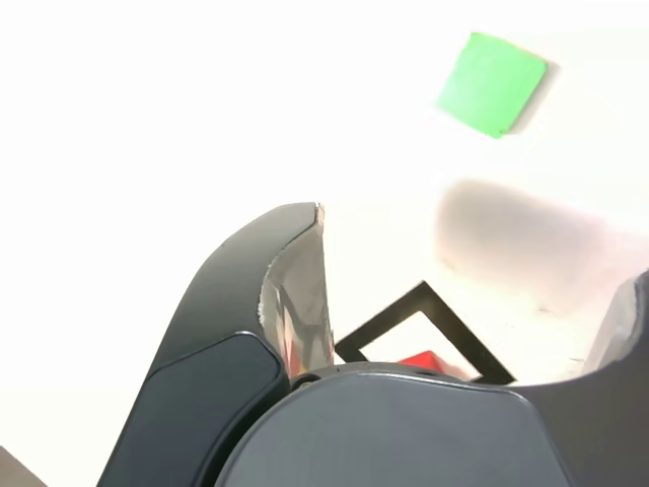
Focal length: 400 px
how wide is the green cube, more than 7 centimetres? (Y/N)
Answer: N.
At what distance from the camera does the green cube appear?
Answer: Approx. 19.7 centimetres.
